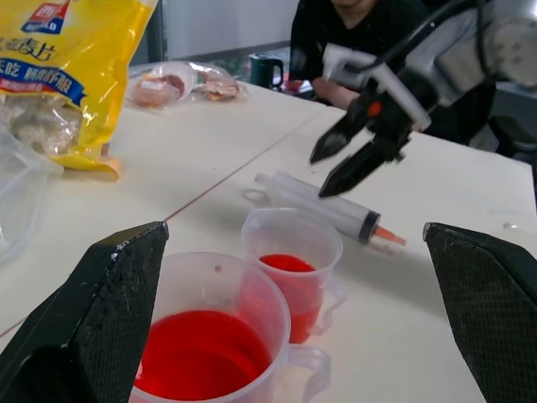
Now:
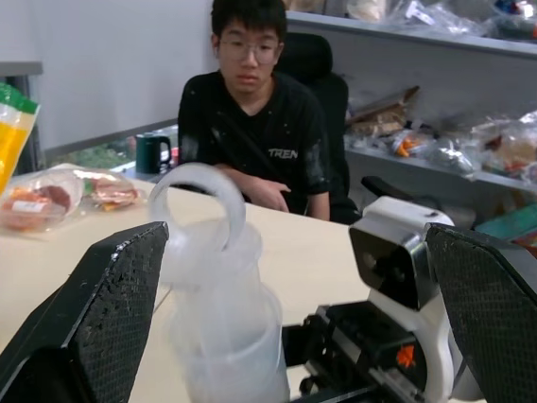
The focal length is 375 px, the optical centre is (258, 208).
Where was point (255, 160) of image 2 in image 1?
hidden
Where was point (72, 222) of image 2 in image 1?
[184, 105]
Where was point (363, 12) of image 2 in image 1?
out of view
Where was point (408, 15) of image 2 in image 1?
out of view
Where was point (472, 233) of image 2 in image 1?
on the gripper
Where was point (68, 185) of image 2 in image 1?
[183, 74]
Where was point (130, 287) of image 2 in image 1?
on the gripper
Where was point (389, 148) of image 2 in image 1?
hidden
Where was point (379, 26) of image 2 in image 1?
out of view
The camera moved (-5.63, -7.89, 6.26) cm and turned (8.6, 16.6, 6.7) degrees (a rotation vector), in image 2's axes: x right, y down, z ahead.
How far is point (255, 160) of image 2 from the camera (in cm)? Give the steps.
In image 1: hidden, so can't triangulate
Estimated depth ≈ 100.3 cm
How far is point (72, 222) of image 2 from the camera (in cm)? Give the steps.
In image 1: (184, 105)
Lens distortion: small
Corrected for the turn = (184, 105) rotated by (-8.6, -16.6, -6.7) degrees = (55, 173)
Parallax in y = 173 − 222 = -49 px
Pixels from centre = 173 − 208 = -35 px
Depth = (focal length × move down − pixels from centre × move ahead) / parallax = (375 × (-7.89) − (-35) × 6.26) / (-49) = (-2958.75 − (-219.1)) / (-49) = -2739.65 / (-49) = 55.9 cm
